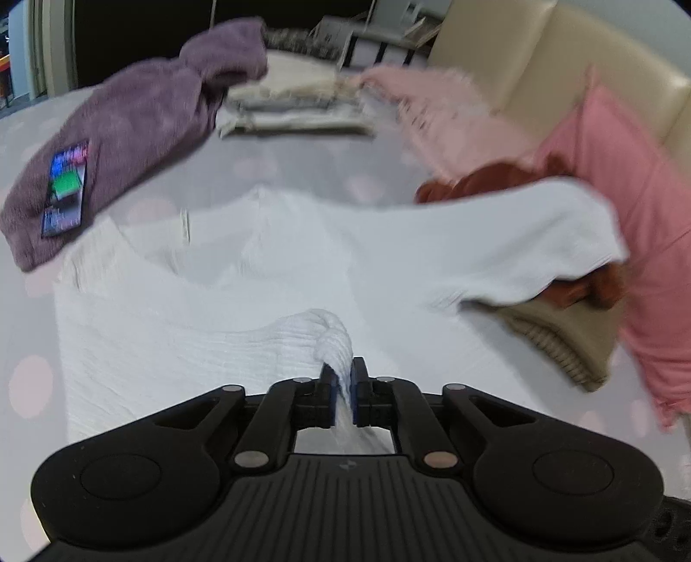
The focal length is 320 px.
For the surface at 211,37 and the surface at 194,395, which is farther from the camera? Tell me briefly. Answer: The surface at 211,37 is further away.
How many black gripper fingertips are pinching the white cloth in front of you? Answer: Two
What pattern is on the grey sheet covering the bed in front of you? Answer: The grey sheet has pale pinkish round dots on it.
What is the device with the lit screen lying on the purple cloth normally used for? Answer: Communication
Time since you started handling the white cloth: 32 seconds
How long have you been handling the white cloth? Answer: 32 seconds
How far off is the surface at 485,440 from whoever took this picture, in cm? Tell me briefly. Answer: Somewhere near 6 cm.
